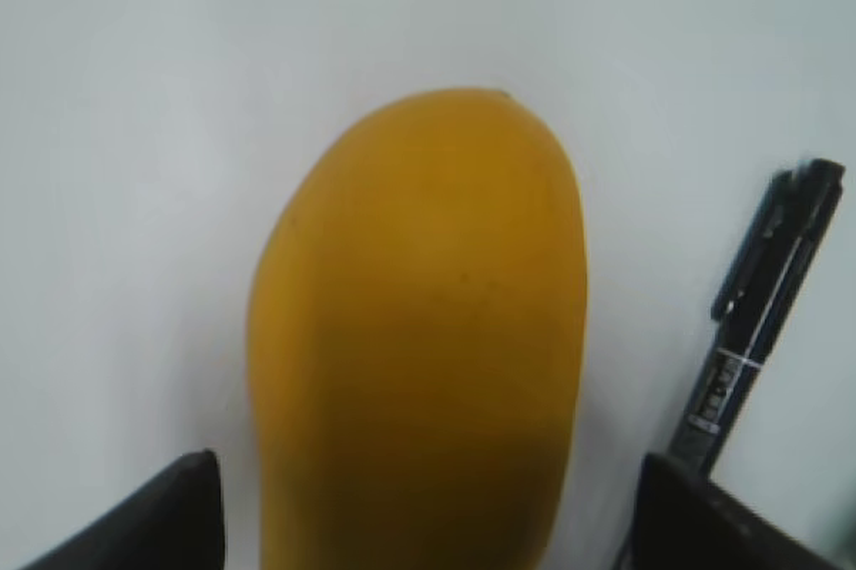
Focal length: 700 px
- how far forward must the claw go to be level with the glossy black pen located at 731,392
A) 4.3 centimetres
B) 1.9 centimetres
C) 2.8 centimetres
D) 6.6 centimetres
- A)
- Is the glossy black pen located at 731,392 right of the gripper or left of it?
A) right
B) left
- A)
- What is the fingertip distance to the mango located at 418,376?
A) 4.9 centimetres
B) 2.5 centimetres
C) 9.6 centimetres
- B)
